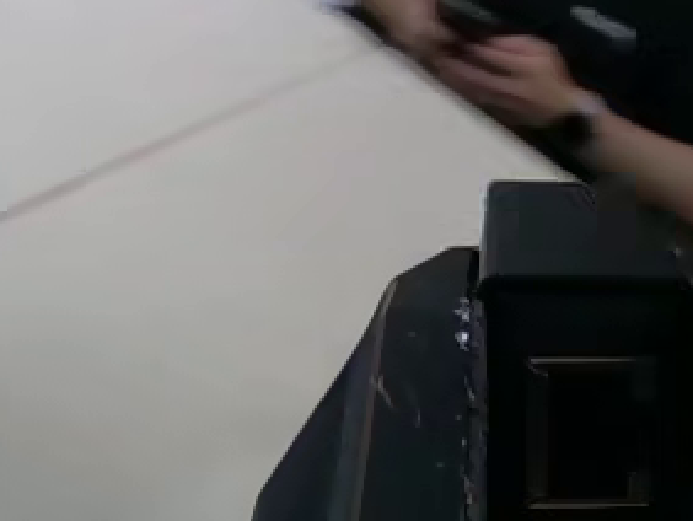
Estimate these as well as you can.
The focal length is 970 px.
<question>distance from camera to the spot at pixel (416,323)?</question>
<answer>roughly 7.5cm</answer>
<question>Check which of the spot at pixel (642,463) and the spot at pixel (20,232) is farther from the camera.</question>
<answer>the spot at pixel (20,232)</answer>
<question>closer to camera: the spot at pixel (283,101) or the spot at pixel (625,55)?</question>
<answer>the spot at pixel (283,101)</answer>
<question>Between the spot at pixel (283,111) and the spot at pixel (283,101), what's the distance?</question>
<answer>roughly 1.5cm</answer>
